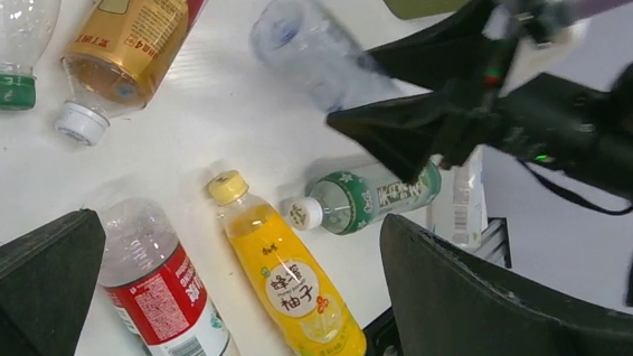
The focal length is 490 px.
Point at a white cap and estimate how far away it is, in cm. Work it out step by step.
Position in the image: (82, 123)
Edge pixels: (60, 113), (102, 134)
Span in the image = √((102 - 60)² + (134 - 113)²) = 47 px
Physical span ≈ 2.9 cm
Depth = focal length · physical span / span in the image = 490 · 2.9 / 47 = 30.2 cm
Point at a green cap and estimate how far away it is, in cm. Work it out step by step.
Position in the image: (6, 92)
Edge pixels: (6, 74), (6, 110)
Span in the image = 110 - 74 = 36 px
Physical span ≈ 2.1 cm
Depth = focal length · physical span / span in the image = 490 · 2.1 / 36 = 28.6 cm
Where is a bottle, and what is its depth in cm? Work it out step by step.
Position in the image: (295, 291)
Edge pixels: (256, 292), (312, 256)
Span in the image = √((312 - 256)² + (292 - 256)²) = 67 px
Physical span ≈ 5.9 cm
Depth = focal length · physical span / span in the image = 490 · 5.9 / 67 = 43.1 cm
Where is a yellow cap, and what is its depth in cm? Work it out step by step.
Position in the image: (226, 187)
Edge pixels: (212, 198), (241, 177)
Span in the image = √((241 - 212)² + (198 - 177)²) = 36 px
Physical span ≈ 3.0 cm
Depth = focal length · physical span / span in the image = 490 · 3.0 / 36 = 40.8 cm
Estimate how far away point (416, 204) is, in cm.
55.2
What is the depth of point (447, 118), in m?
0.277
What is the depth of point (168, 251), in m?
0.332
